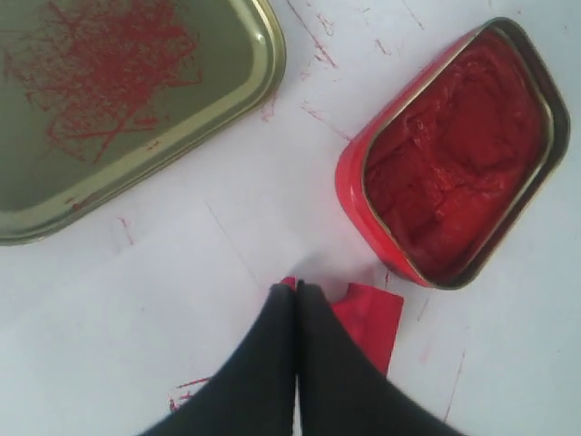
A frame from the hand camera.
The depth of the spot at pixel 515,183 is 23 cm.
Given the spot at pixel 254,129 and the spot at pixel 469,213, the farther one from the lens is the spot at pixel 469,213.
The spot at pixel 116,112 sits 16 cm from the camera.
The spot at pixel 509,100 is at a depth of 24 cm.
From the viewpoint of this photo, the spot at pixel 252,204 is 18 cm away.
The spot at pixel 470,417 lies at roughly 22 cm from the camera.
